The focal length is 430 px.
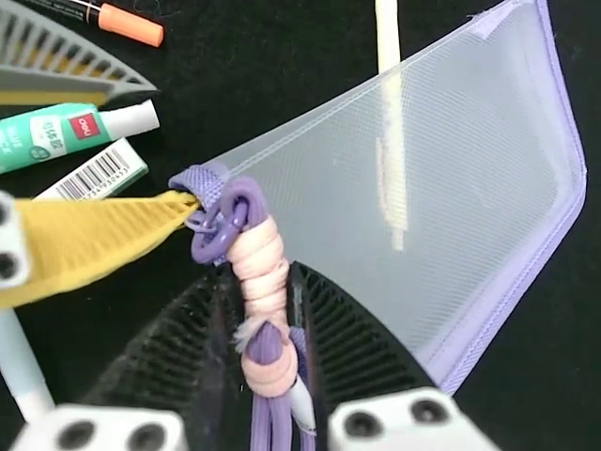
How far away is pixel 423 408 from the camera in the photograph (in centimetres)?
7.8

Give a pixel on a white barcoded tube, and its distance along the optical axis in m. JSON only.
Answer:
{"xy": [94, 169], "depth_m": 0.172}

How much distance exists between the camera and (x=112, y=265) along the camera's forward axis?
0.106 m

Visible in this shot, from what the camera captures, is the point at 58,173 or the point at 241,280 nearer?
the point at 241,280

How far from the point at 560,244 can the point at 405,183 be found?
0.103 m

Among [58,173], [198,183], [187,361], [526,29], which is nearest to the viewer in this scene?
[187,361]

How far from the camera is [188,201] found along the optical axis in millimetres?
131

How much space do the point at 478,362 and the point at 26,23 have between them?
24.0 centimetres

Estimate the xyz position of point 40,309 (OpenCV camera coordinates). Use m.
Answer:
(-0.106, 0.037, 0.178)

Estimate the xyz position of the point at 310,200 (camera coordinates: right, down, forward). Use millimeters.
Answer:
(8, -10, 210)

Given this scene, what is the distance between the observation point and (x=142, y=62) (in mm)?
196

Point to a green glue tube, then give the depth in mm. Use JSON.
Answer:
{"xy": [56, 136], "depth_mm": 168}

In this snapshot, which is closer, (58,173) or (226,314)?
(226,314)

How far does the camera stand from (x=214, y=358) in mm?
95

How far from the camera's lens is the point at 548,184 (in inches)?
9.98

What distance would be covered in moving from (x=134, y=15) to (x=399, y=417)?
0.199m

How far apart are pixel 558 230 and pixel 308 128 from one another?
16.0 centimetres

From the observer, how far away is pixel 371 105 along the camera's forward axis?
22.1 centimetres

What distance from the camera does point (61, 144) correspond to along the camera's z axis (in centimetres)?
17.0
